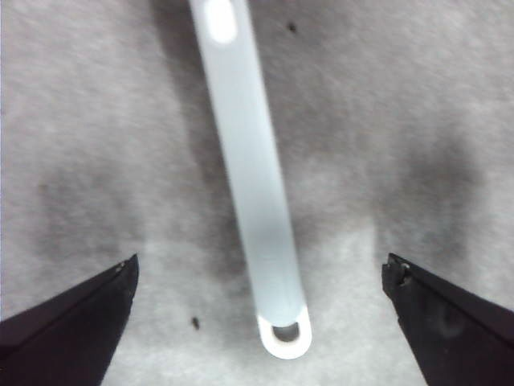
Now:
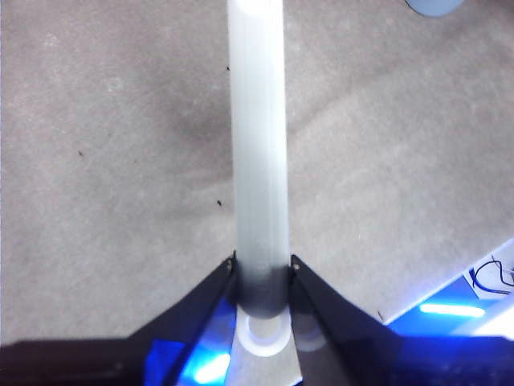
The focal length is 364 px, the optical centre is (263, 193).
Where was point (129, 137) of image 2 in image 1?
[45, 128]
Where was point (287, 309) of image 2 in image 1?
moved
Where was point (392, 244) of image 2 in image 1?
out of view
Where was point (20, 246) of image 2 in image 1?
out of view
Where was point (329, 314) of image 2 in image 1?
on the gripper
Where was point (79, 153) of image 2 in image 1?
out of view
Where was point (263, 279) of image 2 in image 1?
moved
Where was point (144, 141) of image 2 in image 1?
[75, 144]
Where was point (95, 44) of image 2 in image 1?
out of view
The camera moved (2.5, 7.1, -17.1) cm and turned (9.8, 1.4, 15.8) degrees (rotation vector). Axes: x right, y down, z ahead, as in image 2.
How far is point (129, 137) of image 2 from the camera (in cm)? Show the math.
Match in image 1: (45, 128)
Lens distortion: small
Corrected for the turn = (45, 128) rotated by (-9.8, -1.4, -15.8) degrees = (32, 253)
Parallax in y = 253 - 137 = 116 px
Pixels from centre = 253 - 193 = 60 px
Depth = (focal length × move down - pixels from centre × move ahead) / parallax = (364 × 7.1 - 60 × (-17.1)) / 116 = (2584.4 - (-1026)) / 116 = 3610.4 / 116 = 31.1 cm
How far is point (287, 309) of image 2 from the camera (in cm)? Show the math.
Match in image 1: it moved, so can't triangulate
Depth by eye ≈ 12.1 cm
